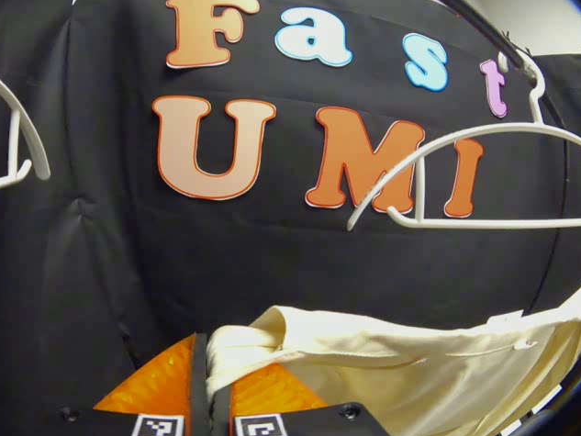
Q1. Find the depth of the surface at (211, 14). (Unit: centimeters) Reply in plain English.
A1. The distance between the lens and the surface at (211, 14) is 63.4 centimeters.

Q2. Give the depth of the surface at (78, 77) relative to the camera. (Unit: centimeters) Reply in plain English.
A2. Measured from the camera, the surface at (78, 77) is 58.3 centimeters away.

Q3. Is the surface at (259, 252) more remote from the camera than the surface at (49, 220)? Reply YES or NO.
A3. YES.

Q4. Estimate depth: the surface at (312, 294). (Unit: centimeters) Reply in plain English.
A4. From the viewpoint of this photo, the surface at (312, 294) is 89.9 centimeters away.

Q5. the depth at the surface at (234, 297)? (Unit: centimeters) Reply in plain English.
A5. From where the picture was taken, the surface at (234, 297) is about 87.8 centimeters away.

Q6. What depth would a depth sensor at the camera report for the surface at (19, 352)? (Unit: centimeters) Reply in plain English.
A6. The distance between the lens and the surface at (19, 352) is 41.8 centimeters.

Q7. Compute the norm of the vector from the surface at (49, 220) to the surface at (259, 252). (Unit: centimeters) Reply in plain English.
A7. The distance from the surface at (49, 220) to the surface at (259, 252) is 60.2 centimeters.

